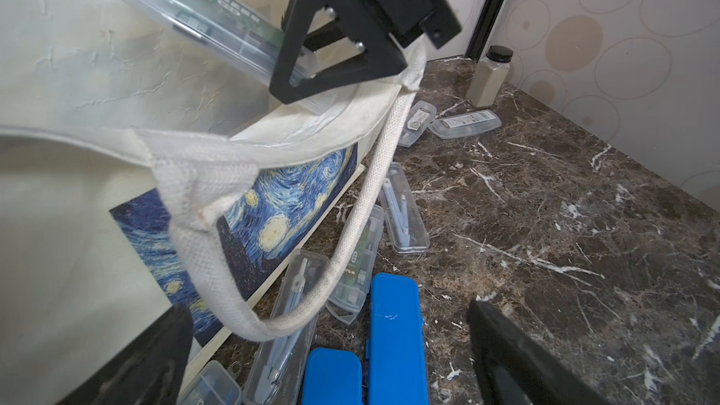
[request] How big is the sideways gap from the hand to the canvas bag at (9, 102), and which way? Reply in plain English.
[reply] Taken left-right from the claw, the canvas bag is located 198 mm left.
[request] How much farther forward along the gripper's axis is the canvas bag than the fingertips? Reply in plain English.
[reply] Moving straight along its axis, the tool tip reaches the level of the canvas bag after 105 mm.
[request] Vertical misalignment, gripper frame, to the canvas bag: how much and which way? Reply in plain English.
[reply] In the gripper's frame, the canvas bag sits relative to its pointing line, up or down, at 42 mm up.
